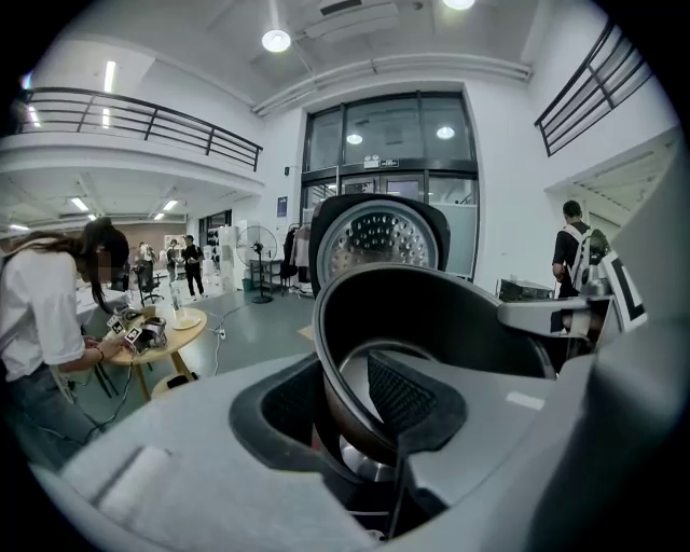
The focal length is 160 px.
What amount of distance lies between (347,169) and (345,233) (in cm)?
322.4

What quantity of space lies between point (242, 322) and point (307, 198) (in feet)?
9.211

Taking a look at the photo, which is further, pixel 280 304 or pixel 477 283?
pixel 280 304

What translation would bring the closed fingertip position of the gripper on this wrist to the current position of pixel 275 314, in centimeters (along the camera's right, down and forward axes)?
(-108.5, 58.6, 232.4)

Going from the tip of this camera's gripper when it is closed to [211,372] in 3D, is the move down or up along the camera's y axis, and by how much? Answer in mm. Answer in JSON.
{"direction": "down", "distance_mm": 862}

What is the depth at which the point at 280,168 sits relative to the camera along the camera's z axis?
10.296 ft

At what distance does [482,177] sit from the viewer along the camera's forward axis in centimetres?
186.8

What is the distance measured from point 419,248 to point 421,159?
3.036m

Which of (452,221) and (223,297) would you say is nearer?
(452,221)

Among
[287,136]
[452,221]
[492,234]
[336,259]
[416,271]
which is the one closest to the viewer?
[416,271]

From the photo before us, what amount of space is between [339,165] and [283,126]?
75.00 inches

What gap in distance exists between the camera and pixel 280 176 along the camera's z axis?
124.57 inches

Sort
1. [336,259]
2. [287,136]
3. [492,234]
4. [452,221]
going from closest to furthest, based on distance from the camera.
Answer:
1. [336,259]
2. [492,234]
3. [452,221]
4. [287,136]

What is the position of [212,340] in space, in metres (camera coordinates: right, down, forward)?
(-1.570, 0.798, 1.573)

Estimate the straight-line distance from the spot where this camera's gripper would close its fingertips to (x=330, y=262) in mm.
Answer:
183

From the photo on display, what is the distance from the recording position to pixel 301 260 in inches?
119.77

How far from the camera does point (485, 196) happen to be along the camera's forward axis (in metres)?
1.863

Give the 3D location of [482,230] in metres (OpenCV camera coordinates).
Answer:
(2.157, -0.682, 2.034)

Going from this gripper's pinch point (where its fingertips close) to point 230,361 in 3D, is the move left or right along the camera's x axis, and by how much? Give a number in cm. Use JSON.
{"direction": "left", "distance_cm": 113.5}

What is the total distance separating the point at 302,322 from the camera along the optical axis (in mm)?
2211

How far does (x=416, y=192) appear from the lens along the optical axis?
2508 mm

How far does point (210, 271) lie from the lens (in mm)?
4434

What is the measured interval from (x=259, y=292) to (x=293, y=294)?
2.768 feet

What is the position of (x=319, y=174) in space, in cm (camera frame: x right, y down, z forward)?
(-49.9, -210.3, 309.2)

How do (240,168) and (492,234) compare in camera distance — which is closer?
(492,234)

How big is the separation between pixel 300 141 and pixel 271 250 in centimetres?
257.7

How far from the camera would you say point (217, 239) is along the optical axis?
16.107ft
